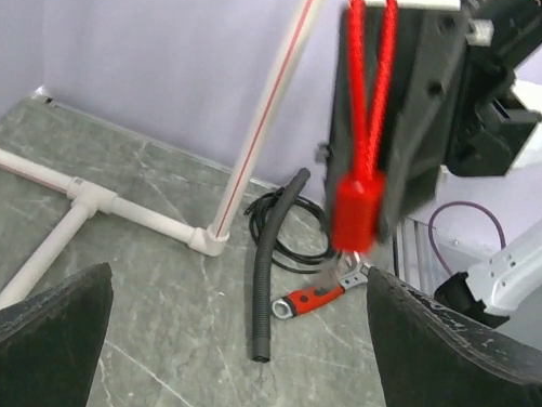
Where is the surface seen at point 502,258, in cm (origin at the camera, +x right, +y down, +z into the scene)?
(29.4, 7.0, 59.7)

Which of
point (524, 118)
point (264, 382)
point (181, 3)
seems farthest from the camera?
point (181, 3)

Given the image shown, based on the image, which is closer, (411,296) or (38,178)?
(411,296)

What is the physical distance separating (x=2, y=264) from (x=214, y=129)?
430mm

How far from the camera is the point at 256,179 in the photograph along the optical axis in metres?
0.88

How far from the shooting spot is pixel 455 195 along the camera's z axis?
889 mm

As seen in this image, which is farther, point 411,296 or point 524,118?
point 524,118

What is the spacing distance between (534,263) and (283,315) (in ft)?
1.07

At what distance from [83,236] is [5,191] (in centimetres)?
13.1

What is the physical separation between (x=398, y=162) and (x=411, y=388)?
132 mm

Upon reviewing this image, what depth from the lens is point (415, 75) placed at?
0.23 metres

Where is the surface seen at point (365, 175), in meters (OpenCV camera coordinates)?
(0.041, -0.012, 0.208)

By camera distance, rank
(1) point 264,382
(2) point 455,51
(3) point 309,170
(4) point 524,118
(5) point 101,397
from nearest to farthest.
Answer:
1. (2) point 455,51
2. (4) point 524,118
3. (5) point 101,397
4. (1) point 264,382
5. (3) point 309,170

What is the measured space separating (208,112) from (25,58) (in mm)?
313

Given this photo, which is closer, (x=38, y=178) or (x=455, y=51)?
(x=455, y=51)

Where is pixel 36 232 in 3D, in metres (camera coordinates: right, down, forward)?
(-0.319, 0.039, 0.621)

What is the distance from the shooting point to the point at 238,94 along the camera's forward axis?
2.666ft

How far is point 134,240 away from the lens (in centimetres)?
66.9

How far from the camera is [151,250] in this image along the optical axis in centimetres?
66.7

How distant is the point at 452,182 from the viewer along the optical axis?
0.87 m

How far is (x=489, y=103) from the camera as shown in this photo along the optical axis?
0.35 metres

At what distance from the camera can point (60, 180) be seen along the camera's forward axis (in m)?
0.67

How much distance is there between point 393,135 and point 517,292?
0.46 metres
